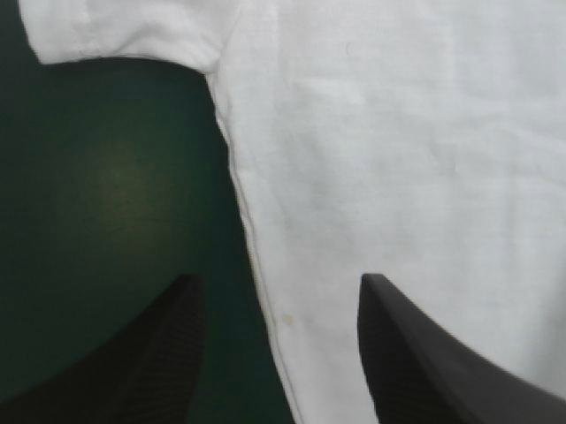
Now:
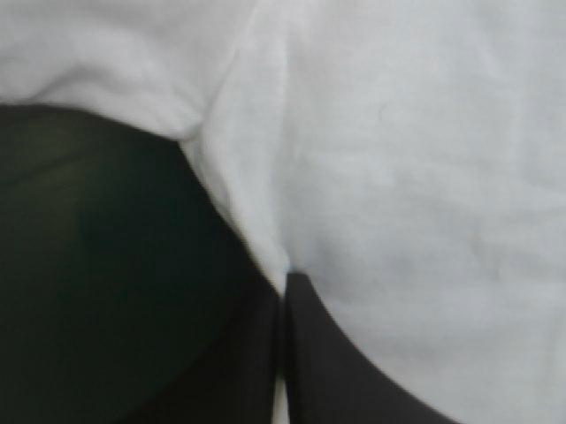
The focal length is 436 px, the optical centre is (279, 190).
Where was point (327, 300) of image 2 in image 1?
[321, 196]
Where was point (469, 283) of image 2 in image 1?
[430, 178]
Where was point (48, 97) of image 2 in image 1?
[126, 49]
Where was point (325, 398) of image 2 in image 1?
on the gripper
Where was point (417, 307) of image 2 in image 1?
[391, 200]
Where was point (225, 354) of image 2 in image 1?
on the gripper
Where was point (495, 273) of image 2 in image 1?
[450, 169]
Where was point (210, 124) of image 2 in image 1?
[227, 64]
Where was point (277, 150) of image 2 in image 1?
[275, 81]
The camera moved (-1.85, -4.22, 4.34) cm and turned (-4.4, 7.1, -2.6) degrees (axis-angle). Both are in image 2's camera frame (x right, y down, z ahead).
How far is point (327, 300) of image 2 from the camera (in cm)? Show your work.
In image 1: (321, 196)
Lens distortion: small
Without the rotation = (321, 196) rotated by (4.4, -7.1, 2.6) degrees = (267, 163)
Parallax in y = 163 − 300 = -137 px
Pixels from centre = 163 − 190 = -27 px
Depth = (focal length × move down − pixels from centre × move ahead) ÷ parallax = (436 × (-4.22) − (-27) × 4.34) ÷ (-137) = (-1839.92 − (-117.18)) ÷ (-137) = -1722.74 ÷ (-137) = 12.6 cm
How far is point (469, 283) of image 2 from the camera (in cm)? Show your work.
In image 1: (430, 178)
Lens distortion: small
Without the rotation = (430, 178) rotated by (4.4, -7.1, 2.6) degrees = (373, 151)
Parallax in y = 151 − 283 = -132 px
Pixels from centre = 151 − 190 = -39 px
Depth = (focal length × move down − pixels from centre × move ahead) ÷ parallax = (436 × (-4.22) − (-39) × 4.34) ÷ (-132) = (-1839.92 − (-169.26)) ÷ (-132) = -1670.66 ÷ (-132) = 12.7 cm
